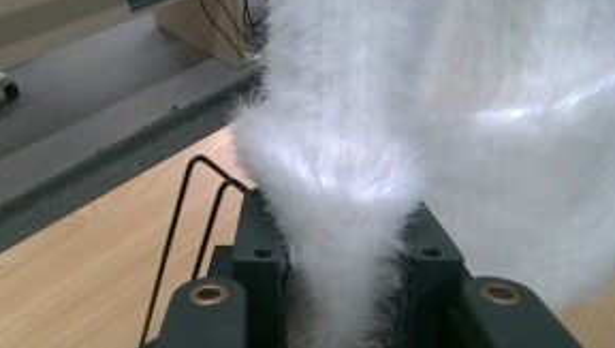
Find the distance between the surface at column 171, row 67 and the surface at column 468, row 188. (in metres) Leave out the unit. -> 1.818
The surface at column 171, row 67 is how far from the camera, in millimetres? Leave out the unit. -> 1801
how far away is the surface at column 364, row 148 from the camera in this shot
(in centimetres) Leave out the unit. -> 8.7
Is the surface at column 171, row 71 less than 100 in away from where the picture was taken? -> yes
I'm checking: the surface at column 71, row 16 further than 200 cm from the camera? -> no
